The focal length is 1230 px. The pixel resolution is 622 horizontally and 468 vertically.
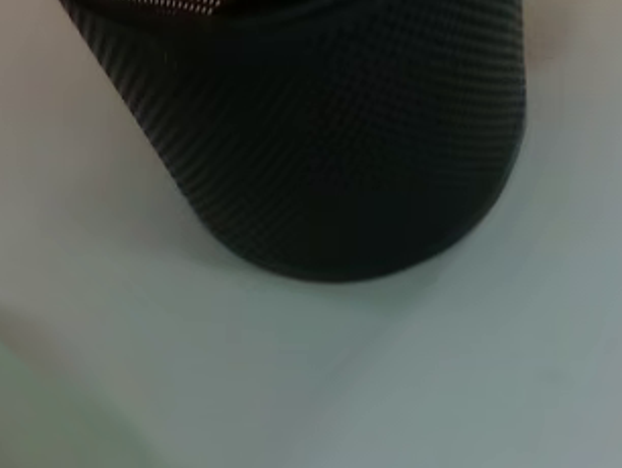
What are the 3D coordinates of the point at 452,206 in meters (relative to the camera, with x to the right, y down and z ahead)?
(0.028, -0.005, 0.245)

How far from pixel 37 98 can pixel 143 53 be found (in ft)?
0.385

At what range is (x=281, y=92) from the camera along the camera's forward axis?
0.188 m

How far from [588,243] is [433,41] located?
0.264 ft

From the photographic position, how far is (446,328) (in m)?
0.254

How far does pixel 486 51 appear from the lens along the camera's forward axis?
0.212m

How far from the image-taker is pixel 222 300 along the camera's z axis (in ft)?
0.872

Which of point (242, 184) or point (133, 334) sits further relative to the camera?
point (133, 334)

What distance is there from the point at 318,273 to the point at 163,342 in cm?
3.7

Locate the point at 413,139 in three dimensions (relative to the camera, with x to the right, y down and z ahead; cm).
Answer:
(1.8, -1.6, 21.3)

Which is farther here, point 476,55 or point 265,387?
point 265,387

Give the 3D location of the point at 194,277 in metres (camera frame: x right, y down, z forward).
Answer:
(-0.025, 0.010, 0.269)

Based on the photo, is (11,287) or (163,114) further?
(11,287)

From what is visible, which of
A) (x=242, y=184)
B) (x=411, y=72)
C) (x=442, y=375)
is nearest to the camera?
(x=411, y=72)

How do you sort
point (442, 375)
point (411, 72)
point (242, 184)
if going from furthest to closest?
1. point (442, 375)
2. point (242, 184)
3. point (411, 72)

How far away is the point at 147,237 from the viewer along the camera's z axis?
27.5cm

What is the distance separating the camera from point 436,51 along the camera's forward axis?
19.5 centimetres

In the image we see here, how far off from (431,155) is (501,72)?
0.020 m

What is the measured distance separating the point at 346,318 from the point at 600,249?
0.054 m

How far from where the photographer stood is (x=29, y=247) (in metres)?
0.280

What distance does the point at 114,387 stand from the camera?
26.2cm

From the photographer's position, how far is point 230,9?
28.4 centimetres

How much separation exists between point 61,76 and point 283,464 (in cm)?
11.0
